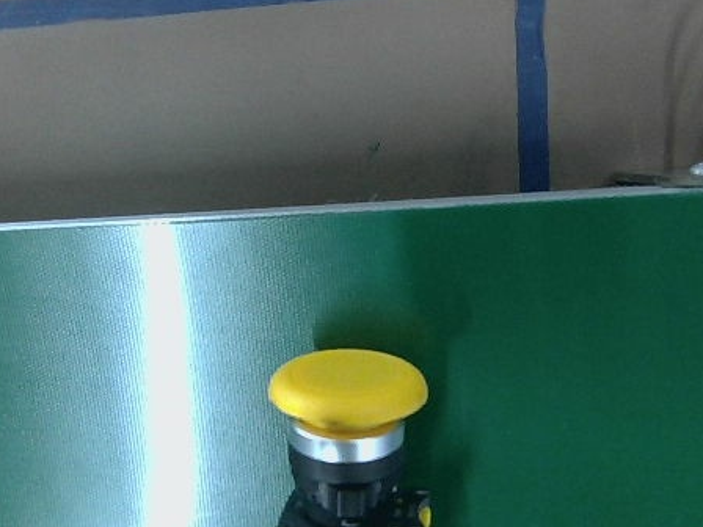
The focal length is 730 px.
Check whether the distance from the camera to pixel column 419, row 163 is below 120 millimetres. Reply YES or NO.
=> NO
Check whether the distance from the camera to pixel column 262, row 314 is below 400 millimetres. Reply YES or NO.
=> YES
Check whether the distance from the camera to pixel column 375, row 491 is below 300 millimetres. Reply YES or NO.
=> YES
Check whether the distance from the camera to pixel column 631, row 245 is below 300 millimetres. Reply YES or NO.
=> YES
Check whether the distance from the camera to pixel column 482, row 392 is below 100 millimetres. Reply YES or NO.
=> NO
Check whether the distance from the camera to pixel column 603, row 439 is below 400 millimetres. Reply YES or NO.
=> YES
